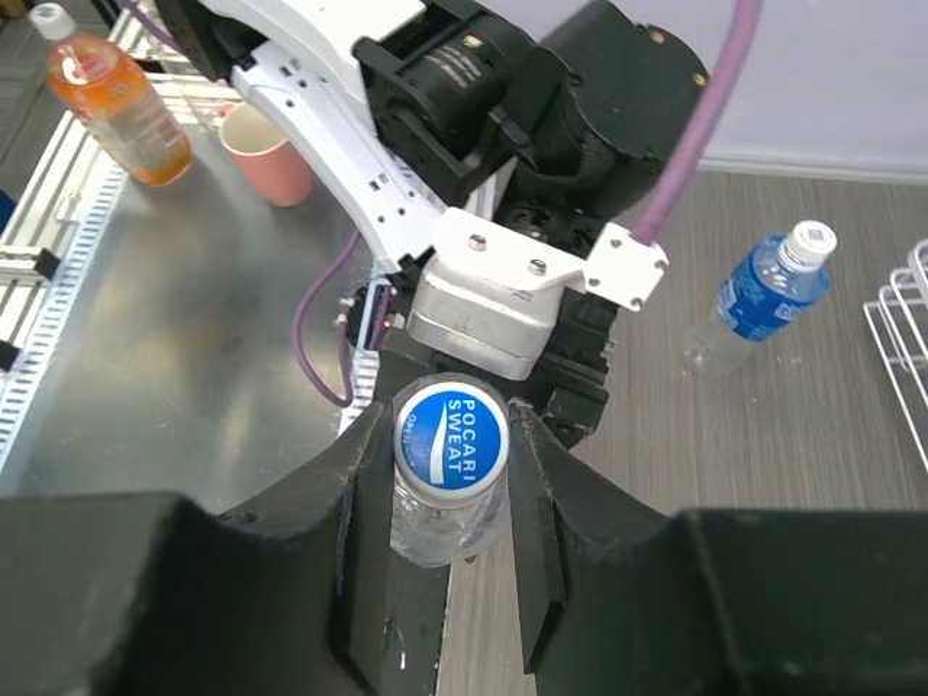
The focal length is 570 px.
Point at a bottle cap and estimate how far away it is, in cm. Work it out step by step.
Pixel: (453, 427)
Opposite edges: (451, 380), (451, 508)
Span in the image = 508 - 380 = 128 px
Actual span ≈ 3.0 cm
Depth = focal length × actual span / span in the image = 570 × 3.0 / 128 = 13.4 cm
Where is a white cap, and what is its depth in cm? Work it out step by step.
Pixel: (809, 242)
Opposite edges: (792, 265), (825, 225)
Span in the image = √((825 - 792)² + (265 - 225)²) = 52 px
Actual span ≈ 3.5 cm
Depth = focal length × actual span / span in the image = 570 × 3.5 / 52 = 38.4 cm
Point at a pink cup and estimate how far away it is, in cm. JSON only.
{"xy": [279, 173], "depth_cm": 61.7}
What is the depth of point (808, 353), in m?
0.587
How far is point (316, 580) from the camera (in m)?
0.064
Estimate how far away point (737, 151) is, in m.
0.735
